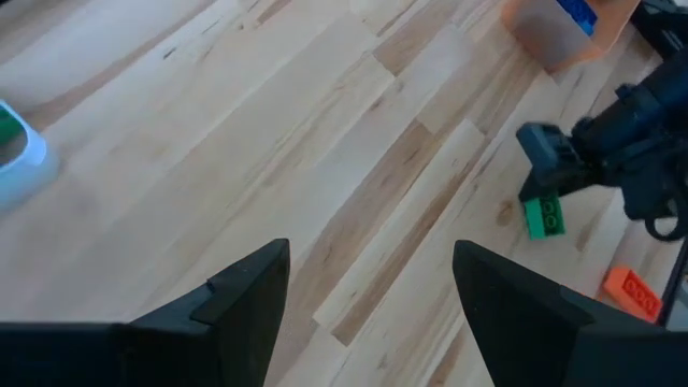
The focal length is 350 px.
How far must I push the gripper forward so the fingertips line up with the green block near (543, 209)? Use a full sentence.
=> Along the gripper's pointing direction, the green block near (543, 209) lies ahead of the fingertips by 27.2 centimeters.
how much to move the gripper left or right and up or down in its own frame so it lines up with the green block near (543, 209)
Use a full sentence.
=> To center the green block near (543, 209) on the tool axis, the gripper moves 21.4 centimeters right and 9.3 centimeters down.
